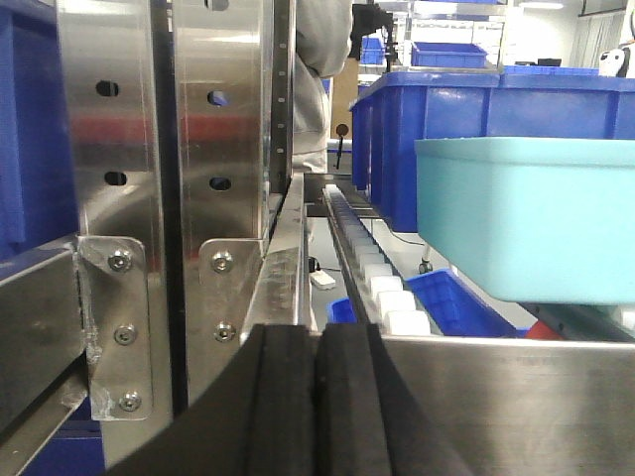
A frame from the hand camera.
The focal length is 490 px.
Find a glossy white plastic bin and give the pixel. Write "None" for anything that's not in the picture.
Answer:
None
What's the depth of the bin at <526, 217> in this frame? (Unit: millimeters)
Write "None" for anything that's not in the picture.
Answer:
303 mm
